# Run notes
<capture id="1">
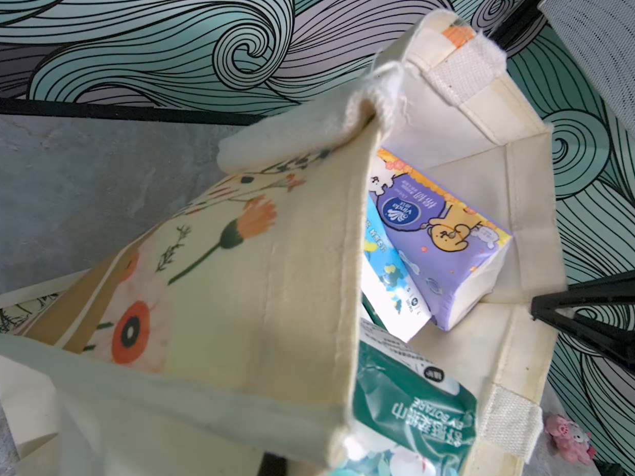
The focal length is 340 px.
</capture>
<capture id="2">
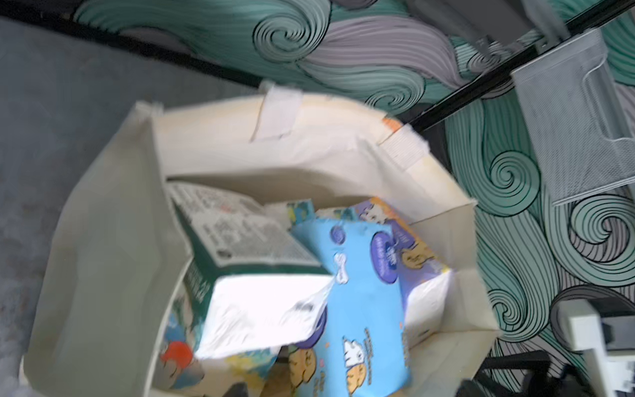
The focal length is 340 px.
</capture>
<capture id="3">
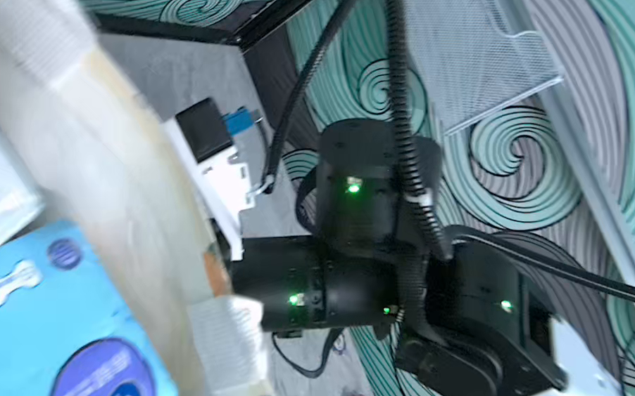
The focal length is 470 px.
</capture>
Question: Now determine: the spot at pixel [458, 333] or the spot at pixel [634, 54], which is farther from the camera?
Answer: the spot at pixel [634, 54]

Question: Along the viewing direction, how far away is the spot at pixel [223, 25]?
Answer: ~81.8 centimetres

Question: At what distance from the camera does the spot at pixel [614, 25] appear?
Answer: ~63.3 centimetres

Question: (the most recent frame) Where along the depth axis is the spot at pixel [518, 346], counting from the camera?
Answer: ~27.1 centimetres

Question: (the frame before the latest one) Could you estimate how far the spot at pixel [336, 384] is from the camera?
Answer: ~25.8 centimetres

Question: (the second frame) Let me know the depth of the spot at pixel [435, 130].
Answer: ~89.7 centimetres

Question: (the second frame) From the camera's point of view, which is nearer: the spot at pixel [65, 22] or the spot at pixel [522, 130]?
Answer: the spot at pixel [65, 22]

